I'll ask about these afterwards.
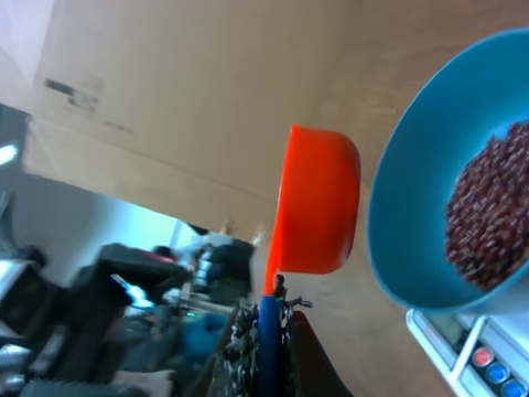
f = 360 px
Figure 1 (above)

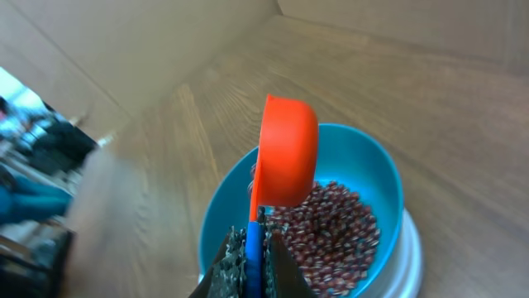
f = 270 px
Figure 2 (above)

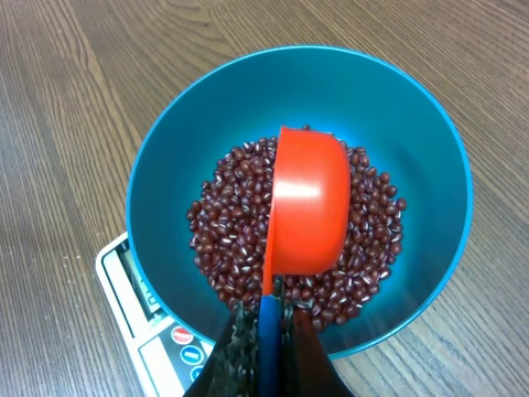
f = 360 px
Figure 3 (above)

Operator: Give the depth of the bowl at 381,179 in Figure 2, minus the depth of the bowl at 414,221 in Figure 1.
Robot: -65 mm
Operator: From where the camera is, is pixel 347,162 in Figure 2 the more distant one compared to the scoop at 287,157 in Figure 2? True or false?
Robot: True
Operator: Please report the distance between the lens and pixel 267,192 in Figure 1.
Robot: 1053 mm
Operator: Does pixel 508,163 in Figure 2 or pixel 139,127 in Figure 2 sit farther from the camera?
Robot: Pixel 139,127 in Figure 2
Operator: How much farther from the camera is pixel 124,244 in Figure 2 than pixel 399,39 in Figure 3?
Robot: 135 mm
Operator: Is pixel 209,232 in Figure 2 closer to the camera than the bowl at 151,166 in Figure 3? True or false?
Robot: False
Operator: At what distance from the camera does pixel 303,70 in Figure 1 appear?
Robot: 928 mm
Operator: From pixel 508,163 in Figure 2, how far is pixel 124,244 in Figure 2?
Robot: 536 mm
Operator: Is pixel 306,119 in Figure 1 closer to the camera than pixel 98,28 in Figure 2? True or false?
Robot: False
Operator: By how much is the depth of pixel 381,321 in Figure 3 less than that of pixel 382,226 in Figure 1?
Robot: 109 mm
